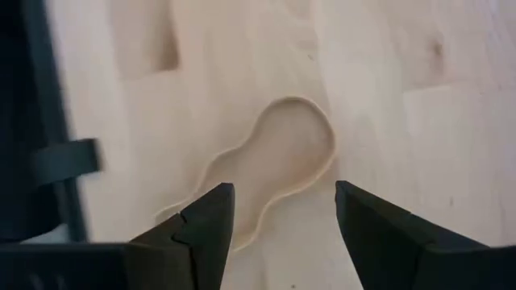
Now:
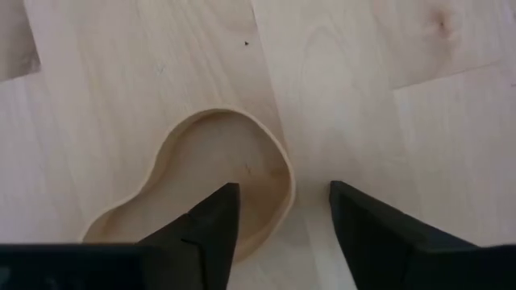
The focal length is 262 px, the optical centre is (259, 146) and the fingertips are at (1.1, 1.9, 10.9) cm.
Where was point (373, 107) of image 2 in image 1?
[389, 103]
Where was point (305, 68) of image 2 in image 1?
[347, 74]
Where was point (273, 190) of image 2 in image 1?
[320, 149]
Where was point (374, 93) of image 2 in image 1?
[390, 94]
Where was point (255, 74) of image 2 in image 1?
[315, 78]
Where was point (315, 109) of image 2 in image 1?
[352, 102]
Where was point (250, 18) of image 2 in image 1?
[313, 39]
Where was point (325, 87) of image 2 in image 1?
[359, 88]
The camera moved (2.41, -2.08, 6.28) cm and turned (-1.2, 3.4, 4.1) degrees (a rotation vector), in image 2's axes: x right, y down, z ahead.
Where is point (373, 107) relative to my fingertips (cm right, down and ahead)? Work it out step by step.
In image 1: (389, 103)
Lens distortion: small
Corrected for the turn = (389, 103) rotated by (1.2, -3.4, -4.1) degrees = (367, 90)
Disparity in y = 90 - 107 = -17 px
Pixels from centre = 90 - 146 = -56 px
Depth = (focal length · move down - pixels from centre · move ahead) / disparity = (262 · (-2.08) - (-56) · 6.28) / (-17) = (-544.96 - (-351.68)) / (-17) = -193.28 / (-17) = 11.4 cm
Right of the camera = (x - centre x) · depth / focal length = (373 - 259) · 11.4 / 262 = 5.0 cm
Down from the camera = (y - centre y) · depth / focal length = (107 - 146) · 11.4 / 262 = -1.7 cm
From the fingertips = (right, down, depth) - fingertips = (5.0, -1.7, 11.4) - (1.1, 1.9, 10.9) = (3.9, -3.6, 0.5) cm
If I closed now, would that point be between the fingertips? no
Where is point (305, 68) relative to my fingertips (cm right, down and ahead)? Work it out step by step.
In image 1: (347, 74)
Lens distortion: small
Corrected for the turn = (347, 74) rotated by (1.2, -3.4, -4.1) degrees = (325, 64)
Disparity in x = 325 - 305 = 20 px
Pixels from centre = 325 - 259 = 66 px
Depth = (focal length · move right - pixels from centre · move ahead) / disparity = (262 · 2.41 - 66 · 6.28) / 20 = (631.42 - 414.48) / 20 = 216.94 / 20 = 10.8 cm
Right of the camera = (x - centre x) · depth / focal length = (305 - 259) · 10.8 / 262 = 1.9 cm
Down from the camera = (y - centre y) · depth / focal length = (68 - 146) · 10.8 / 262 = -3.2 cm
From the fingertips = (right, down, depth) - fingertips = (1.9, -3.2, 10.8) - (1.1, 1.9, 10.9) = (0.8, -5.1, -0.1) cm
If I closed now, would that point be between the fingertips? no
